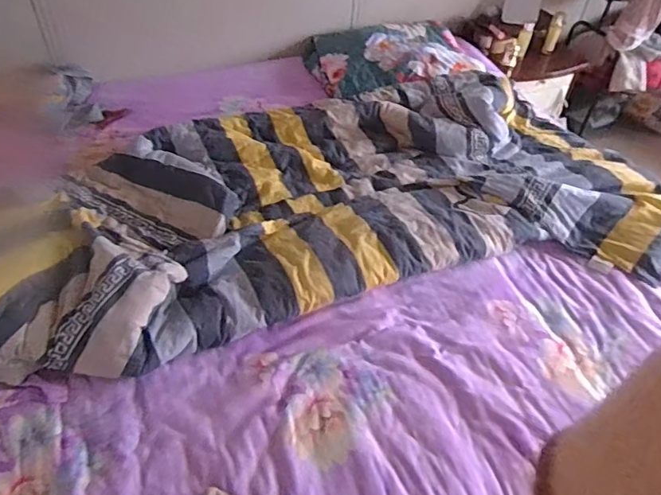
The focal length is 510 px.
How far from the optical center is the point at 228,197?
1.31 m

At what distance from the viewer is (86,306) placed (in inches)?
38.96

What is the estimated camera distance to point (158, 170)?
4.686ft

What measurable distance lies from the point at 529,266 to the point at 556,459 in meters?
1.11

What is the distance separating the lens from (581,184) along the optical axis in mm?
1412

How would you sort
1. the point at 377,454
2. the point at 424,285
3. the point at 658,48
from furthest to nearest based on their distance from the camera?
the point at 658,48
the point at 424,285
the point at 377,454

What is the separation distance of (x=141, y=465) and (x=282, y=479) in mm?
260

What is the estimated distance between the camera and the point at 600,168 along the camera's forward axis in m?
1.51

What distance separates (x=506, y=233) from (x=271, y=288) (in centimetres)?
62.8

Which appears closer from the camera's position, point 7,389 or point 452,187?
point 7,389

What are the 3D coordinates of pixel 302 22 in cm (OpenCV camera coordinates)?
(-13.4, -103.2, 227.7)

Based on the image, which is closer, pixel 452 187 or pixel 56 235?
pixel 56 235

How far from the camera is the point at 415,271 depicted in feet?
4.10

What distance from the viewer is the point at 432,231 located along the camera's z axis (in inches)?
50.80

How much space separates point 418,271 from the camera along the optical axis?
125.1 centimetres

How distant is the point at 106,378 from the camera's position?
1.02 m

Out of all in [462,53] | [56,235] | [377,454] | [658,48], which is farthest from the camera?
[658,48]

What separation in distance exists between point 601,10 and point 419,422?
84.18 inches

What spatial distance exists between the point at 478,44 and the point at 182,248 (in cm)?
162.4

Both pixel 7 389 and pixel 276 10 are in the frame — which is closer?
pixel 7 389

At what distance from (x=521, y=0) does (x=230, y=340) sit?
1822mm

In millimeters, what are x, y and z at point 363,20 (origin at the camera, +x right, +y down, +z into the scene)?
(135, -965, 2128)

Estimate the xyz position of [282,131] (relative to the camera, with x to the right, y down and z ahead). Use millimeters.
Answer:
(-152, -358, 1545)
